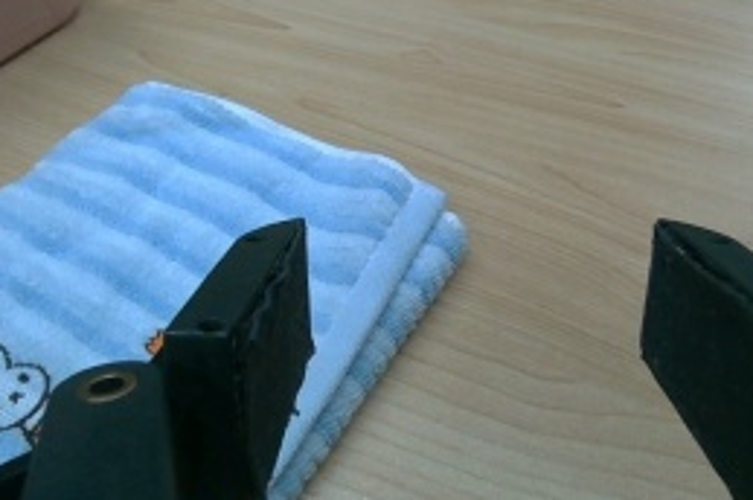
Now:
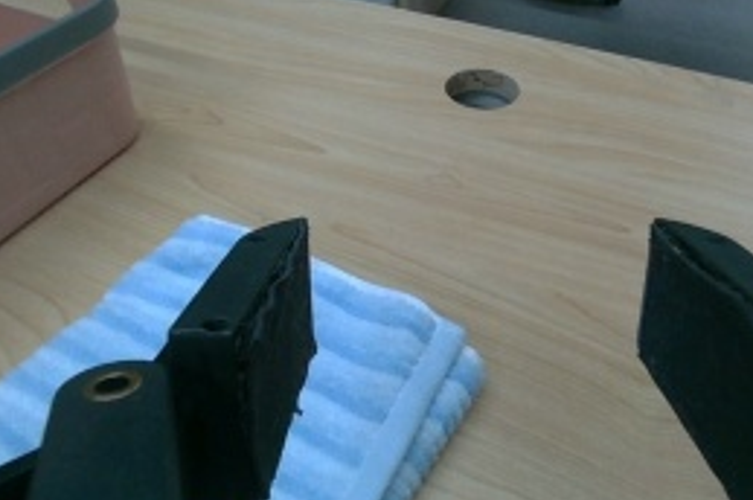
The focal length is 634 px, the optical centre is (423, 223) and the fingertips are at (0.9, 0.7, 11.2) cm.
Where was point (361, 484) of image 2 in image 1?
[330, 345]
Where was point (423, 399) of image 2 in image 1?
[398, 263]
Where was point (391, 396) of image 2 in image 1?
[362, 258]
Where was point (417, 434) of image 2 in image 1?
[392, 298]
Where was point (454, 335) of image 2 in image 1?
[434, 198]
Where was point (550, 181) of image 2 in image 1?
[537, 59]
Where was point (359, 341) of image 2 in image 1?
[326, 206]
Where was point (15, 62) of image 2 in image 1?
out of view
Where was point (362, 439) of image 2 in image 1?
[330, 304]
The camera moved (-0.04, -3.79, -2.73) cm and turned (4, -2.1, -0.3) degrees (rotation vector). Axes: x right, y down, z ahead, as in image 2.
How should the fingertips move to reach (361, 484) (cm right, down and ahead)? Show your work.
In image 1: (330, 345)
Lens distortion: small
Corrected for the turn = (330, 345) rotated by (-4, 2.1, 0.3) degrees = (352, 390)
Parallax in y = 390 - 484 = -94 px
Pixels from centre = 390 - 223 = 167 px
Depth = (focal length · move down - pixels from centre · move ahead) / parallax = (634 · (-3.79) - 167 · (-2.73)) / (-94) = (-2402.86 - (-455.91)) / (-94) = -1946.95 / (-94) = 20.7 cm
Right of the camera = (x - centre x) · depth / focal length = (361 - 423) · 20.7 / 634 = -2.0 cm
Down from the camera = (y - centre y) · depth / focal length = (484 - 223) · 20.7 / 634 = 8.5 cm
Offset = (right, down, depth) - fingertips = (-2.0, 8.5, 20.7) - (0.9, 0.7, 11.2) = (-2.9, 7.8, 9.5) cm
Between the fingers? no
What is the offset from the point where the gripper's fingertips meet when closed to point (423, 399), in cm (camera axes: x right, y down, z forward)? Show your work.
In image 1: (398, 263)
Lens distortion: small
Corrected for the turn = (398, 263) rotated by (-4, 2.1, 0.3) degrees = (421, 308)
Parallax in y = 308 - 399 = -91 px
Pixels from centre = 308 - 223 = 85 px
Depth = (focal length · move down - pixels from centre · move ahead) / parallax = (634 · (-3.79) - 85 · (-2.73)) / (-91) = (-2402.86 - (-232.05)) / (-91) = -2170.81 / (-91) = 23.9 cm
Right of the camera = (x - centre x) · depth / focal length = (423 - 423) · 23.9 / 634 = 0.0 cm
Down from the camera = (y - centre y) · depth / focal length = (399 - 223) · 23.9 / 634 = 6.6 cm
Offset = (right, down, depth) - fingertips = (0.0, 6.6, 23.9) - (0.9, 0.7, 11.2) = (-0.9, 5.9, 12.7) cm
Between the fingers? no
